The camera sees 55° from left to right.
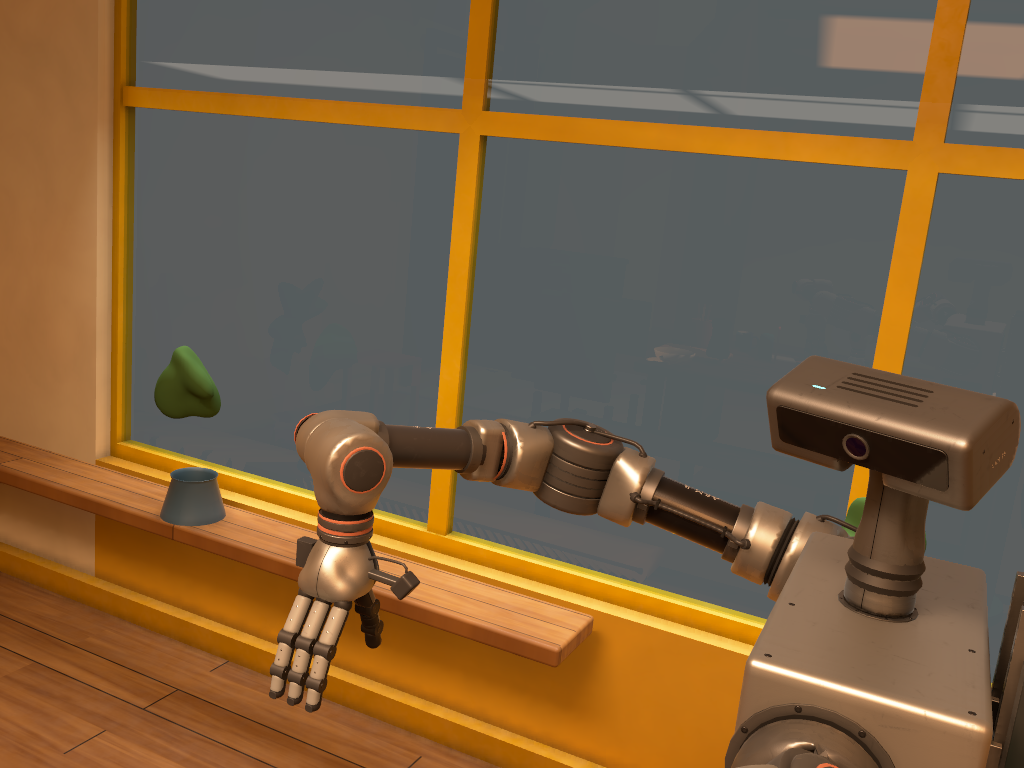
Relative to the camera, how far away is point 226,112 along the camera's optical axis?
113.15 inches

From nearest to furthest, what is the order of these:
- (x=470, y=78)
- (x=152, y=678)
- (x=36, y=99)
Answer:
(x=470, y=78) → (x=152, y=678) → (x=36, y=99)

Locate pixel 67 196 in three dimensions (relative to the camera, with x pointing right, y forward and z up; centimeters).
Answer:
(-142.5, 312.6, 60.1)

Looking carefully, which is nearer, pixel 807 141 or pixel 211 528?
pixel 807 141

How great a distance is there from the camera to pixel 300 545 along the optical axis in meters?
1.070

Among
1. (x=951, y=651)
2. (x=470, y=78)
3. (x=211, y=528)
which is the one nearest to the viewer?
(x=951, y=651)

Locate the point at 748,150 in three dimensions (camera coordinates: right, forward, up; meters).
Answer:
(0.537, 2.215, 0.530)

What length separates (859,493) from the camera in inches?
87.24

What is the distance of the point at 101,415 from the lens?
323.8cm

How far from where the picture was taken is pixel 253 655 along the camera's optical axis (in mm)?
2984

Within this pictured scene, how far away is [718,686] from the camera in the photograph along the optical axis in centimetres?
236.5

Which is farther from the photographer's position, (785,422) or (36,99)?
(36,99)

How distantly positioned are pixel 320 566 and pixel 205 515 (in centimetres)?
181.9

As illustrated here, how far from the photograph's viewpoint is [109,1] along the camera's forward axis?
117.26 inches

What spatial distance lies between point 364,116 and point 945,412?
217.9 cm

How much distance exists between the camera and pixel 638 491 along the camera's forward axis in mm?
1181

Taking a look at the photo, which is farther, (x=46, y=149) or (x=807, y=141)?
(x=46, y=149)

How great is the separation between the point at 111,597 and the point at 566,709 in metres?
1.626

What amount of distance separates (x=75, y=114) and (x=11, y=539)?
5.051 feet

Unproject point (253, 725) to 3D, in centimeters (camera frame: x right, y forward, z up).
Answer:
(-71.8, 271.0, -94.9)

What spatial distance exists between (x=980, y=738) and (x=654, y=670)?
1802 mm

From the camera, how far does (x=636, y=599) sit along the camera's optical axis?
8.188ft

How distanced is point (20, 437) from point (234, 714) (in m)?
1.362
